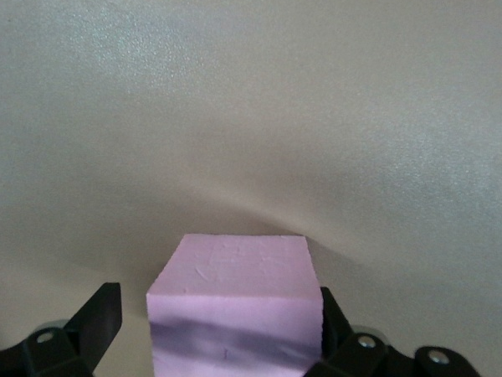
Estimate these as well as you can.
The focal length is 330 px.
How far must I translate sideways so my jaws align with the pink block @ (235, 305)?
Right: 1.0 cm.
